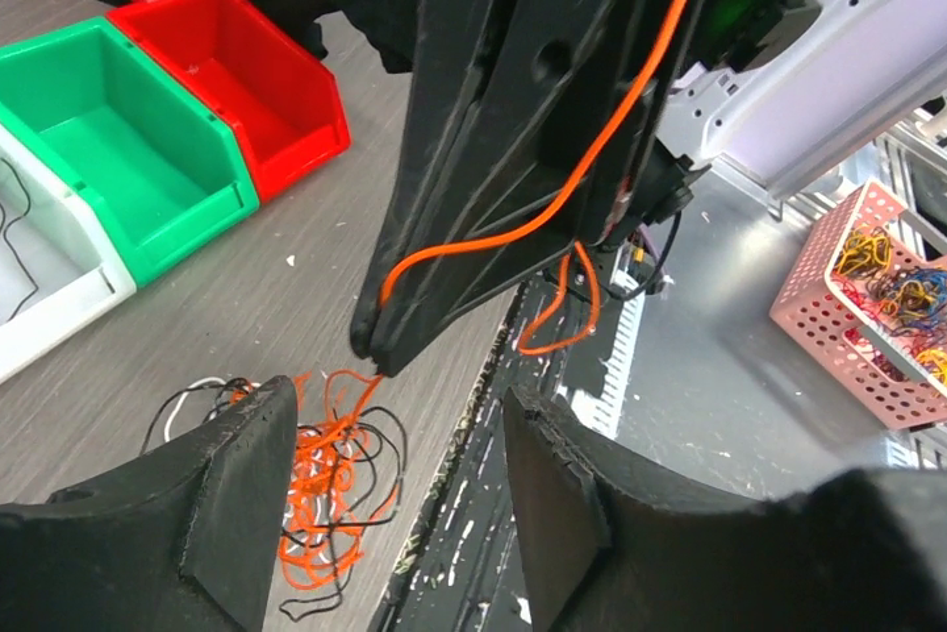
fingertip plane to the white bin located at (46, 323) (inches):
6
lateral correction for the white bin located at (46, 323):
left
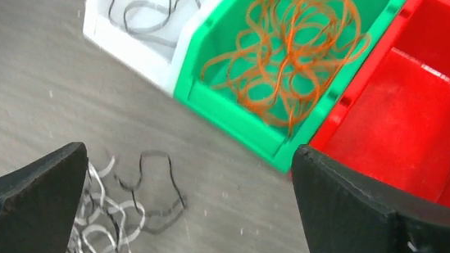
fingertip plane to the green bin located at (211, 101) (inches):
5
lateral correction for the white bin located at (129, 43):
left
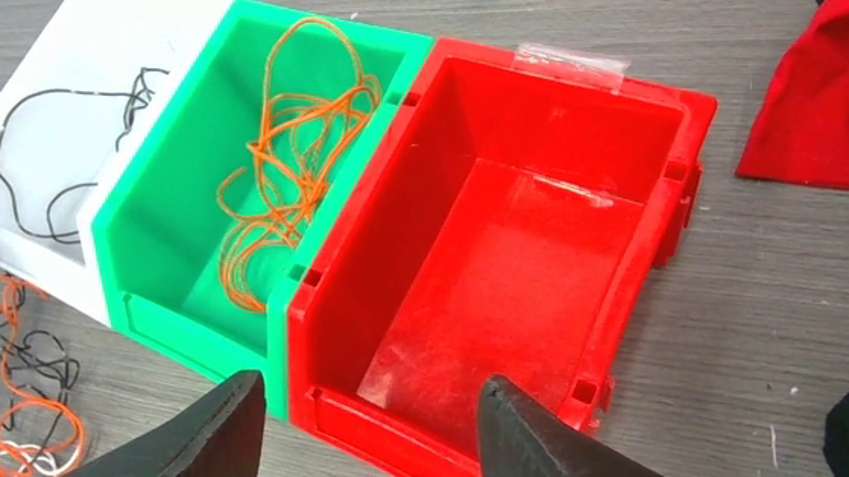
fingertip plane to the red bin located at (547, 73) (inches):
6
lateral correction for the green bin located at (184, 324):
left
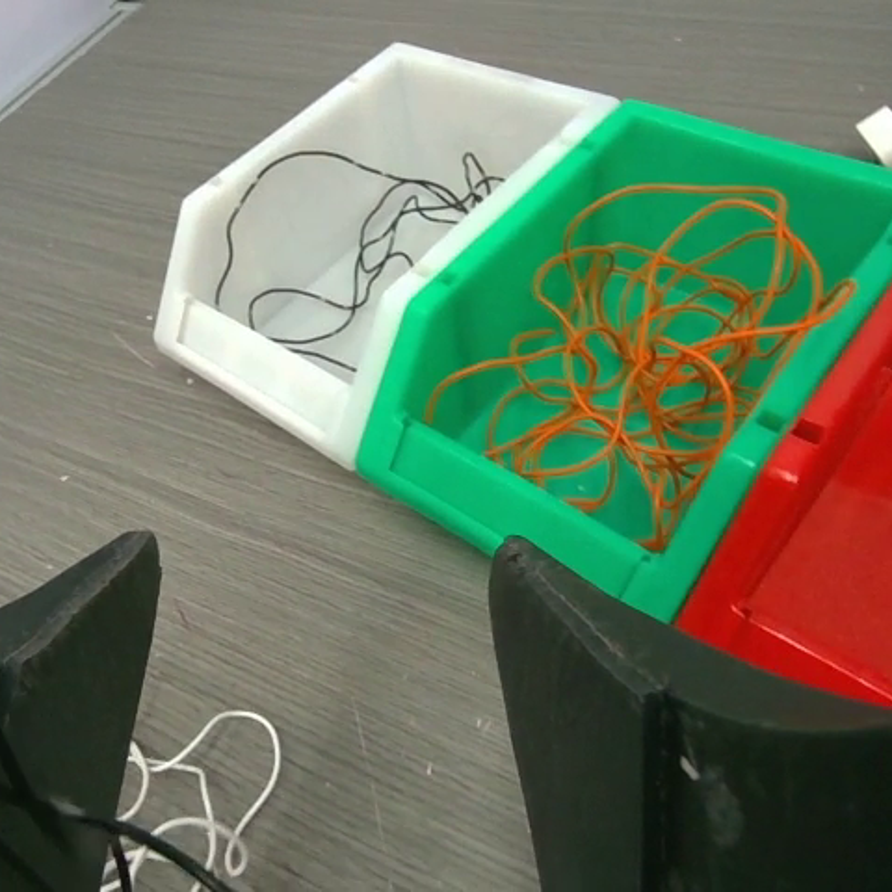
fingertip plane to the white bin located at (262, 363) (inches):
6
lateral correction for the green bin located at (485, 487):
right
